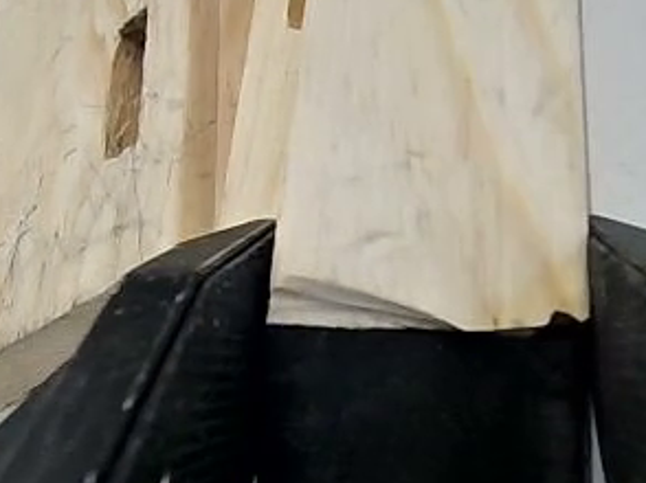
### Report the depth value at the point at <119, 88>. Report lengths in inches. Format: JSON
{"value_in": 6.4}

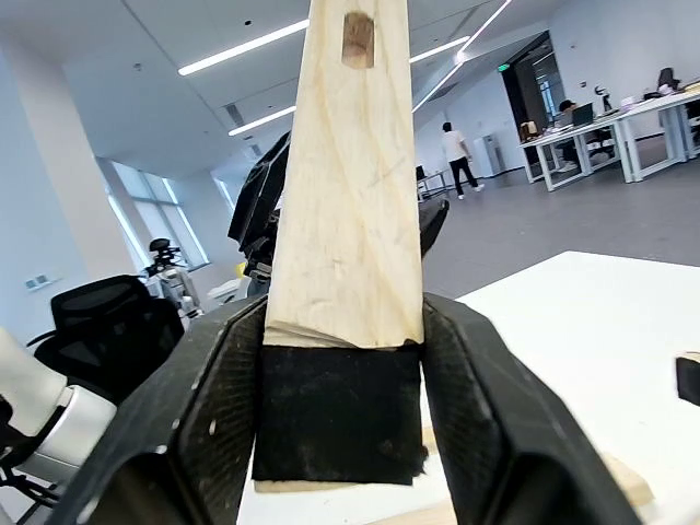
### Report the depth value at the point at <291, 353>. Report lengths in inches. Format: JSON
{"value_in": 3.2}

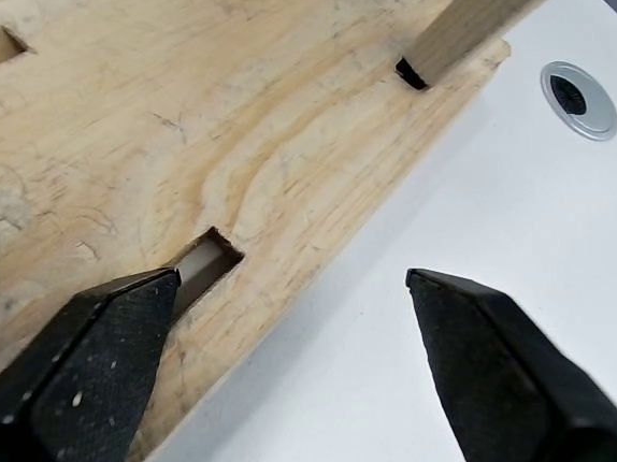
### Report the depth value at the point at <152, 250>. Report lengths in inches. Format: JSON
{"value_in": 4.0}

